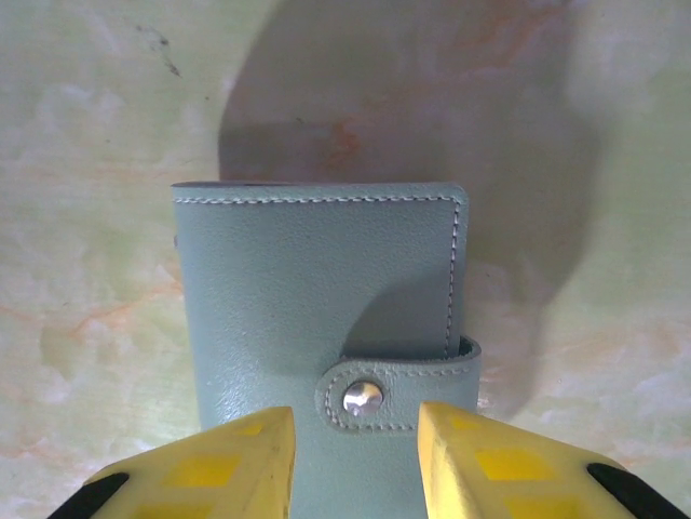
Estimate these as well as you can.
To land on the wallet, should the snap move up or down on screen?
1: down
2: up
2
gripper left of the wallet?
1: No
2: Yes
1
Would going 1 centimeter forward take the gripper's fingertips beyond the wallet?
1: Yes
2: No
2
